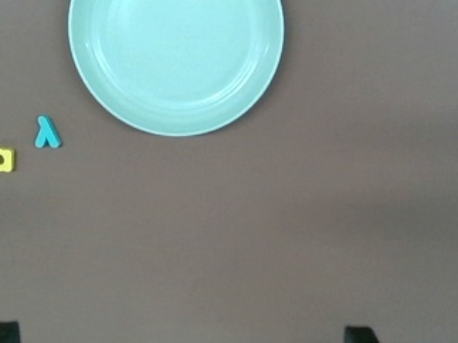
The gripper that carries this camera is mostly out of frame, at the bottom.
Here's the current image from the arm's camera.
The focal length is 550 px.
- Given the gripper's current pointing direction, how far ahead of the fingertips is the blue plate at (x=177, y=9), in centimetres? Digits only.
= 37.4
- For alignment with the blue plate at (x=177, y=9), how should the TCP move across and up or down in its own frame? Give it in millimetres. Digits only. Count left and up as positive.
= +28, +139
